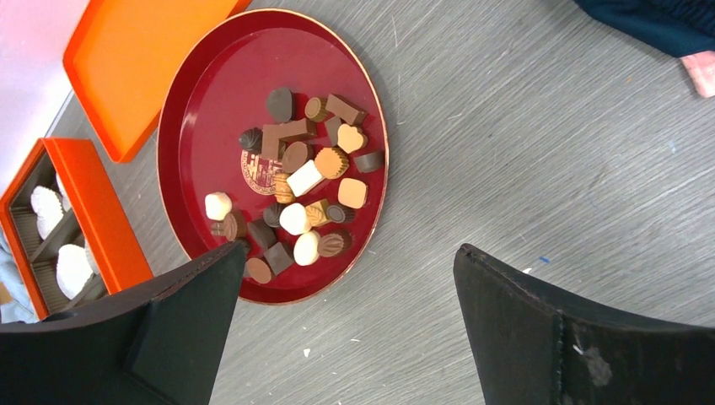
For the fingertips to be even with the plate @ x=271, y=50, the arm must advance 0.291 m.
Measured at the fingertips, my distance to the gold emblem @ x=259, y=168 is 0.278 m.
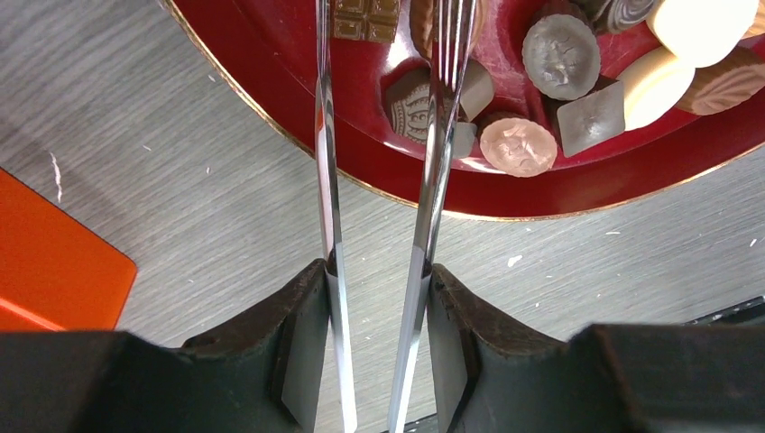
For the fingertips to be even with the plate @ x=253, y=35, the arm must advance 0.051 m.
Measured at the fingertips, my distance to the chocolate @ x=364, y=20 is 0.087 m.
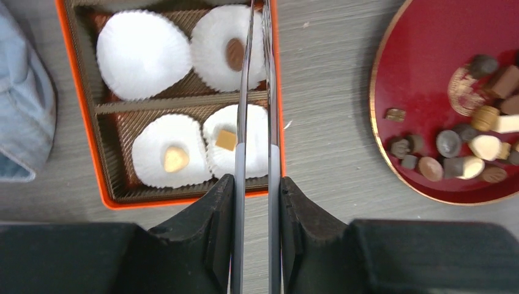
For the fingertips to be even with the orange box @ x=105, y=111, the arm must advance 0.122 m.
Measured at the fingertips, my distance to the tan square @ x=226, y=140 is 0.171 m.
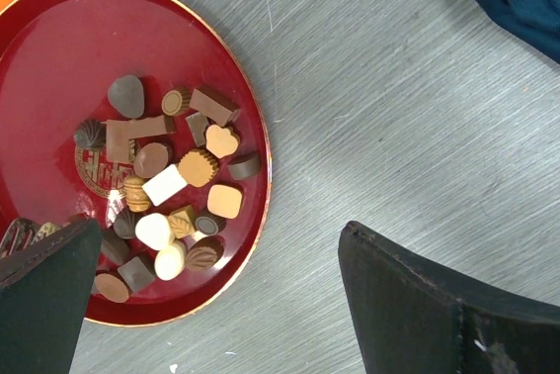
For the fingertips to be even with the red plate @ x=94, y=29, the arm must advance 0.246 m.
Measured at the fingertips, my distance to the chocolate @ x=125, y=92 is 0.225 m.
